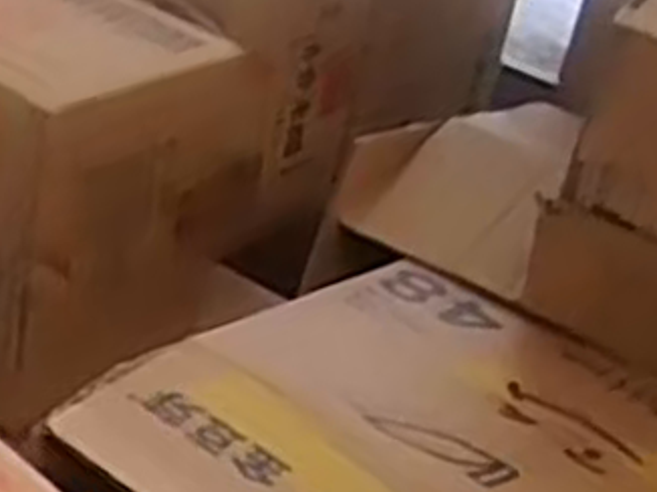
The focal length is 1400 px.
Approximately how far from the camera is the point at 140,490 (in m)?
0.658

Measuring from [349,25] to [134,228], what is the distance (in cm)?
37.7

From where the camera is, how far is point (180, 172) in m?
1.020

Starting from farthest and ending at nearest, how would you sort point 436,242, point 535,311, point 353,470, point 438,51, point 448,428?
point 438,51, point 436,242, point 535,311, point 448,428, point 353,470

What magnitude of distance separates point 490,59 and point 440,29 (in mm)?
211

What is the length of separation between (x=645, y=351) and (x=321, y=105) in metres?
0.501

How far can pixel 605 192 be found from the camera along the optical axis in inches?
31.49

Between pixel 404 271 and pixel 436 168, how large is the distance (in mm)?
141

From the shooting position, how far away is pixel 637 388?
87.1 centimetres

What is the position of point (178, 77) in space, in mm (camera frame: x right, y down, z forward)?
(-106, -119, 985)

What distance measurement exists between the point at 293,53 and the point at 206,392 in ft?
1.754

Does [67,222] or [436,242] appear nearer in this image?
[67,222]

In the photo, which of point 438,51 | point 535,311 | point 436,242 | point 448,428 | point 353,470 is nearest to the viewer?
point 353,470

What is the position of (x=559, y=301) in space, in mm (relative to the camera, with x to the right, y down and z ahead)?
(138, 33, 872)

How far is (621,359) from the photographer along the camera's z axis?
86.9 centimetres

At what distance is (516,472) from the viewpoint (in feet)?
2.414

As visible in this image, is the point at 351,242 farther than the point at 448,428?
Yes

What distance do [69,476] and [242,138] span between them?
54.1cm

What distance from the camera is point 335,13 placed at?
1.260 metres

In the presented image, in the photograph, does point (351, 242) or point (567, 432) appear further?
point (351, 242)

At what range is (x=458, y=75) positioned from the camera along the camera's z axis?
1.474 metres

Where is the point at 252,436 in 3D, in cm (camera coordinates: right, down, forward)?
(-3.8, 9.6, 71.2)

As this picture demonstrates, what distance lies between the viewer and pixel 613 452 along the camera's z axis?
2.570 ft
